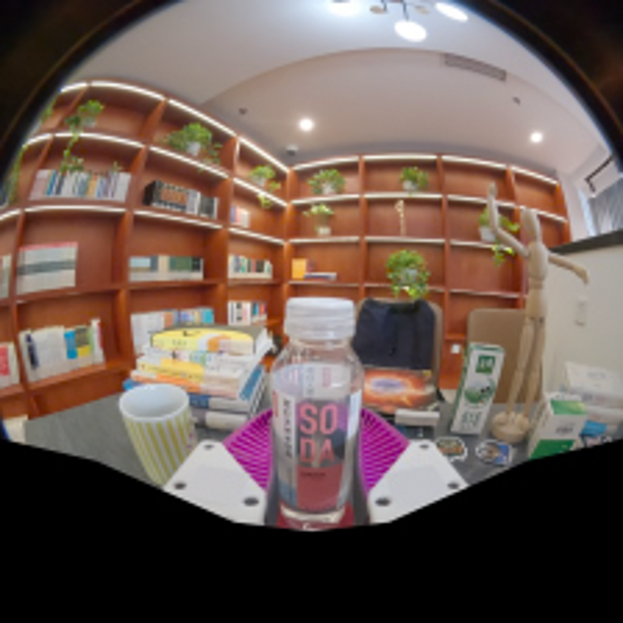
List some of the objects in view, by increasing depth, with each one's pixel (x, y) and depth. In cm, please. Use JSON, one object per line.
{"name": "striped cup", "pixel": [157, 418], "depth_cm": 15.9}
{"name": "green white box", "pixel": [482, 365], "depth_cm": 26.2}
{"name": "book", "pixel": [240, 404], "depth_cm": 31.5}
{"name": "book", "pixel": [385, 390], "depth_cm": 34.7}
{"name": "book", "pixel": [243, 340], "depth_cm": 39.3}
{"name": "green potted plant", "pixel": [190, 140], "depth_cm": 120.7}
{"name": "green potted plant", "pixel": [499, 251], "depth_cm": 166.9}
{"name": "green potted plant", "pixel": [413, 179], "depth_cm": 187.0}
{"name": "green potted plant", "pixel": [407, 271], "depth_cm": 194.5}
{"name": "green potted plant", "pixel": [326, 182], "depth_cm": 218.1}
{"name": "green potted plant", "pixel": [318, 212], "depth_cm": 228.6}
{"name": "wooden bookshelf", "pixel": [315, 229], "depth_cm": 250.0}

